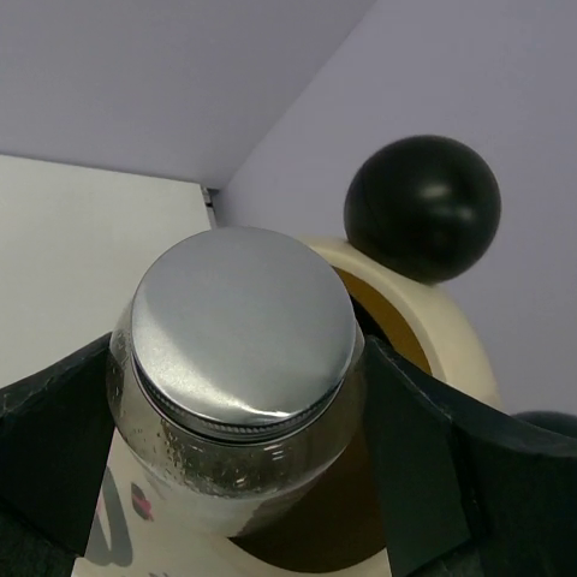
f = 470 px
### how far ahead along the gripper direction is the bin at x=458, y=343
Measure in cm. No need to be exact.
4 cm

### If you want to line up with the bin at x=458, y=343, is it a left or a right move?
Right

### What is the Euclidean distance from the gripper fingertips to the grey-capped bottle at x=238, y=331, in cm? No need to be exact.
5 cm

